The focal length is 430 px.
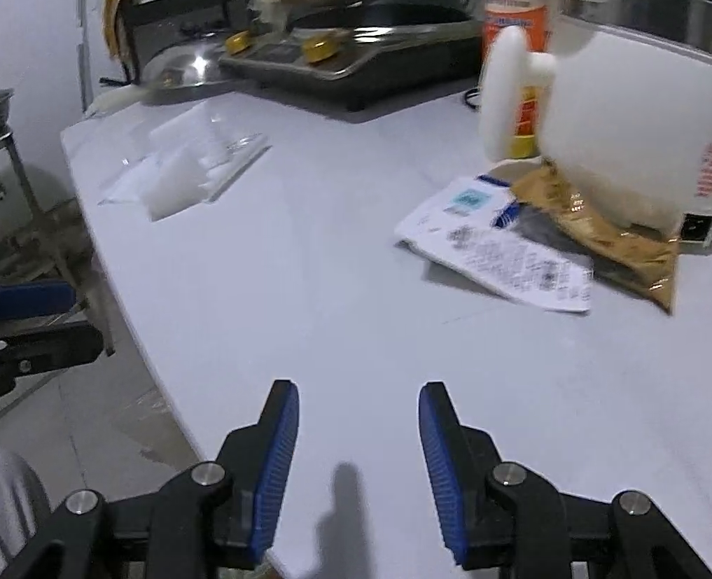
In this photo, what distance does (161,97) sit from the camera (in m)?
0.694

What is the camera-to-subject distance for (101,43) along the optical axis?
3.888ft

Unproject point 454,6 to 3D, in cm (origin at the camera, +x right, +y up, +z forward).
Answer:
(15.3, 43.5, 54.6)

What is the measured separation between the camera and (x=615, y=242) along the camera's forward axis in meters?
0.235

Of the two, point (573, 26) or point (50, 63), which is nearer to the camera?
point (573, 26)

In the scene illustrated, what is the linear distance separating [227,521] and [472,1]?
2.772ft

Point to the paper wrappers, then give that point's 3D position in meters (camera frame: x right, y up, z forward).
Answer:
[497, 249], at (0.084, 0.023, 0.245)

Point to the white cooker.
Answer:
[651,141]

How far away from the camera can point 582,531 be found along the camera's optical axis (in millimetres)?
63

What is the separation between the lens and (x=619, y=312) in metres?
0.205

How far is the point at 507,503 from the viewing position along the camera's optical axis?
0.071 meters

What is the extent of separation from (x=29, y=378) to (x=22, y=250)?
566 mm

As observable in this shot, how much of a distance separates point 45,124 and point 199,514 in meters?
1.728

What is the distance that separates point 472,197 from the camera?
0.977ft

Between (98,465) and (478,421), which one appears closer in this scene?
(478,421)

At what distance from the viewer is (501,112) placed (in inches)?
10.60

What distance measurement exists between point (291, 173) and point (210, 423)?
0.243 meters

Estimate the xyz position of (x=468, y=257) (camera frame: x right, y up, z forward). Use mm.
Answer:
(64, 18, 237)
